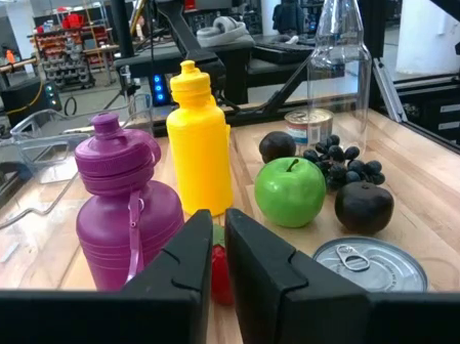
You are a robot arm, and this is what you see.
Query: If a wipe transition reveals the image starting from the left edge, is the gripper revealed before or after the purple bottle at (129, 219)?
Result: after
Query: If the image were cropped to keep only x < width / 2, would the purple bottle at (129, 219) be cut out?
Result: no
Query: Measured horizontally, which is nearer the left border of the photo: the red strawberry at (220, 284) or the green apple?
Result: the red strawberry
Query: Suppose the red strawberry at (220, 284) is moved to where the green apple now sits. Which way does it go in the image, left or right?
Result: right
